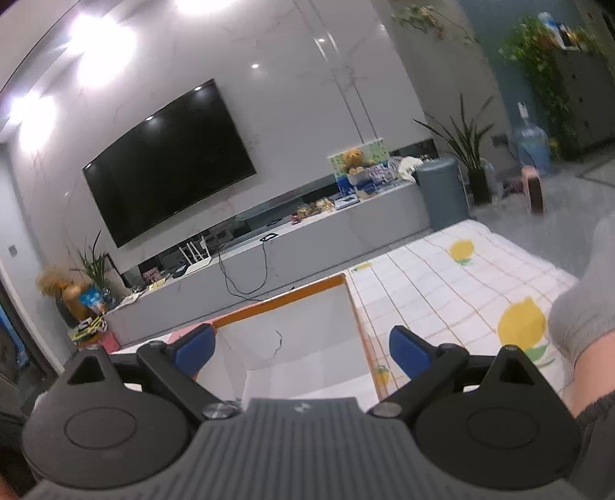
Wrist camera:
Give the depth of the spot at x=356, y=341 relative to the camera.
41.3 cm

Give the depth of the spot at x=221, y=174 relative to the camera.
166.8 cm

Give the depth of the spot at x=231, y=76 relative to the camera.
152.8 cm

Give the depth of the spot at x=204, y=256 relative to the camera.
187.6 cm

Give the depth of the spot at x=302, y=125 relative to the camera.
166.0 cm

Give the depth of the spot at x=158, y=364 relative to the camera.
7.5 cm

